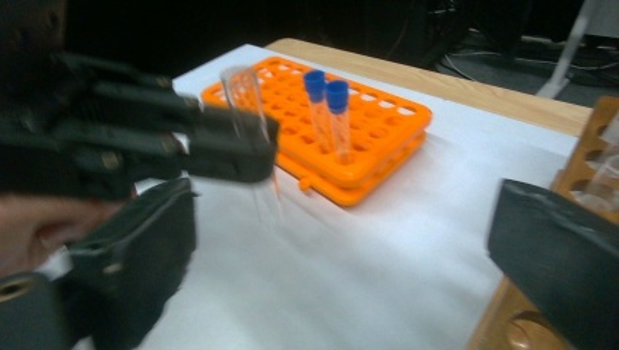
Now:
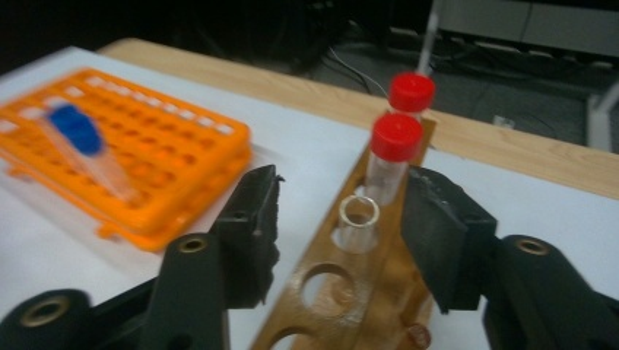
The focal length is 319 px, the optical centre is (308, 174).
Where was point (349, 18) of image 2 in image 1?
[470, 26]
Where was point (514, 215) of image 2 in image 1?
out of view
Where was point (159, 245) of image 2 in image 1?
[353, 201]
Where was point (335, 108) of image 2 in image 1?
[493, 105]
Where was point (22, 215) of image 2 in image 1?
hidden
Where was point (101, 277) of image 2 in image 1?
[300, 222]
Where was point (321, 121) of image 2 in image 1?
[486, 115]
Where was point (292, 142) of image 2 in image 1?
[457, 131]
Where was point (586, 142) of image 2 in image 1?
out of view
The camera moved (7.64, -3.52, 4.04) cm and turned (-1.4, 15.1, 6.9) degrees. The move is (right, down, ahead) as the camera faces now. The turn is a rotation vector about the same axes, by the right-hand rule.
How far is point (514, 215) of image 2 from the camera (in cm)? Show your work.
Match in image 1: out of view, so can't triangulate
Depth by eye ≈ 25.7 cm
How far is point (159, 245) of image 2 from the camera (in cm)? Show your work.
Match in image 1: (353, 201)
Lens distortion: small
Corrected for the turn = (353, 201) rotated by (1.4, -15.1, -6.9) degrees = (271, 193)
Parallax in x = 271 - 159 = 112 px
Pixels from centre = 271 - 308 = -37 px
Depth = (focal length * move right - pixels from centre * move ahead) / parallax = (319 * 7.64 - (-37) * 4.04) / 112 = (2437.16 - (-149.48)) / 112 = 2586.64 / 112 = 23.1 cm
